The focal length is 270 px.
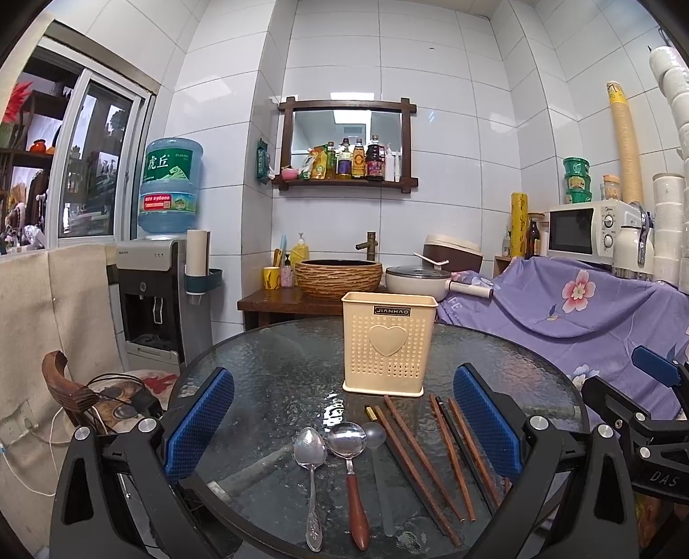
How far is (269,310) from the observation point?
3.417 feet

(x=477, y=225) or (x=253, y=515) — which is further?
(x=477, y=225)

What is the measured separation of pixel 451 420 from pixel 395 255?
118.5 centimetres

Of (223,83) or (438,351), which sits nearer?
(438,351)

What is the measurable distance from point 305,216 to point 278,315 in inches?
23.80

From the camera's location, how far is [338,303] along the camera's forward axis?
3.421 ft

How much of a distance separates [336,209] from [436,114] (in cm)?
83.8

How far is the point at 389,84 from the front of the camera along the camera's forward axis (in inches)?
51.79

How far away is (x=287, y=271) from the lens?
133.6 centimetres

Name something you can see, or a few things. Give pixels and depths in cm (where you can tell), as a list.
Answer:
- woven basin (339,278): 104.6 cm
- water dispenser (154,296)
- white pot (412,278): 102.0 cm
- steel spoon (311,461): 25.0 cm
- round glass table (279,372)
- clear plastic spoon (375,439)

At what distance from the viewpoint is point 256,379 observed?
44.5cm

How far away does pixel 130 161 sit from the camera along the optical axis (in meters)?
0.850

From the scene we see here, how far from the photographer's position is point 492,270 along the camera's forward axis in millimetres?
1441

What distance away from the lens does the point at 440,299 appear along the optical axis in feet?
3.452

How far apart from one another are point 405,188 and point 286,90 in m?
0.950

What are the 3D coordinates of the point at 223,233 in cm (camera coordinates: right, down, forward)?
(-51.3, -19.9, 107.0)

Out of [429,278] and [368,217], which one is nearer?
[429,278]

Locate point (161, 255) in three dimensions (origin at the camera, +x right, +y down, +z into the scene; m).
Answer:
(-0.638, -0.089, 0.796)
